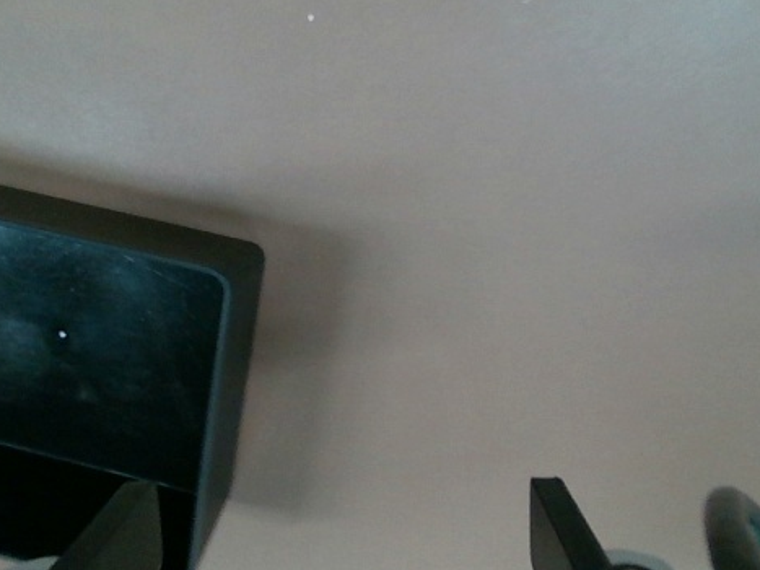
Prompt: Left or right of the claw is the glossy black box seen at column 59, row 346?
Response: left

Prompt: How far ahead along the tool axis is the glossy black box from the TCP?
Response: 324 mm

